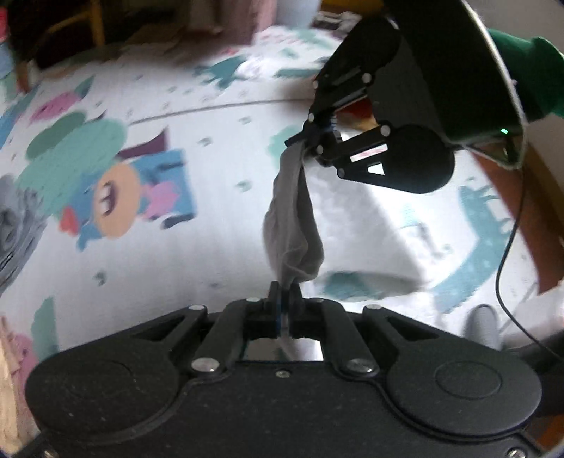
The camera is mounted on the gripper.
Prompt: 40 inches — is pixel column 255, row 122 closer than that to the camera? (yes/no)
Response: Yes.

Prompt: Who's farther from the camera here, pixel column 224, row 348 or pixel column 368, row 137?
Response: Pixel column 368, row 137.

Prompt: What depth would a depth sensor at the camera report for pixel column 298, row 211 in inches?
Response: 6.7 inches.

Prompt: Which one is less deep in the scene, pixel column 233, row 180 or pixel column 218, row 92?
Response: Pixel column 233, row 180.

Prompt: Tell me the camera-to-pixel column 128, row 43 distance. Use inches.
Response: 26.5 inches.

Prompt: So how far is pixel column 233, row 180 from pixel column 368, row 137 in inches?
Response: 13.7 inches.

